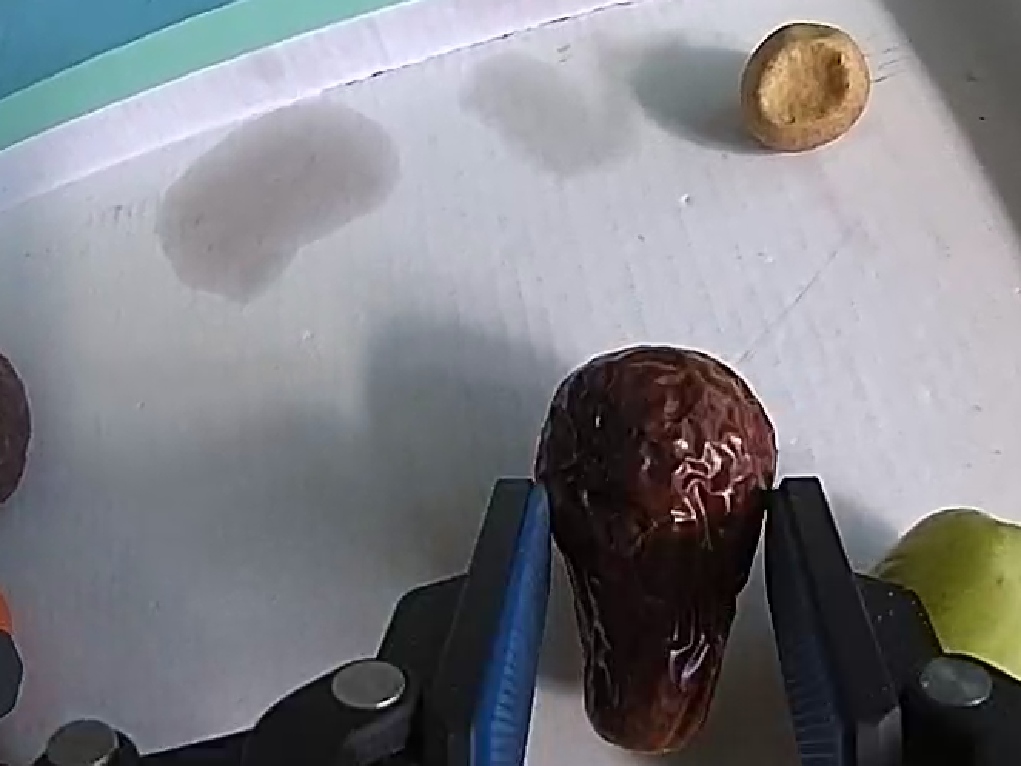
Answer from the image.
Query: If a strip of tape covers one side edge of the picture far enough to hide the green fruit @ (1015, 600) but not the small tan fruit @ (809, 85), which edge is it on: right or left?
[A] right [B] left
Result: A
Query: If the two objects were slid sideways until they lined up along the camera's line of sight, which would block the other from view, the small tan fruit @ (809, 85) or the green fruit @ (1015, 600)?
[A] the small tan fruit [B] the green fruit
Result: B
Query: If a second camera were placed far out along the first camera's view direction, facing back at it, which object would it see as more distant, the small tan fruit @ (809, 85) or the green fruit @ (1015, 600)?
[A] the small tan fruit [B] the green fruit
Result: B
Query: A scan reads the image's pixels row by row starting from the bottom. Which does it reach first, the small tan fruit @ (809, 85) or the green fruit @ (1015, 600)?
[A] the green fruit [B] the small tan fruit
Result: A
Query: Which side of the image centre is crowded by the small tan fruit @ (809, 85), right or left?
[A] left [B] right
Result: B
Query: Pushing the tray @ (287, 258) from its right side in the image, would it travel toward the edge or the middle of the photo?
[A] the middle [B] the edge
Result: B
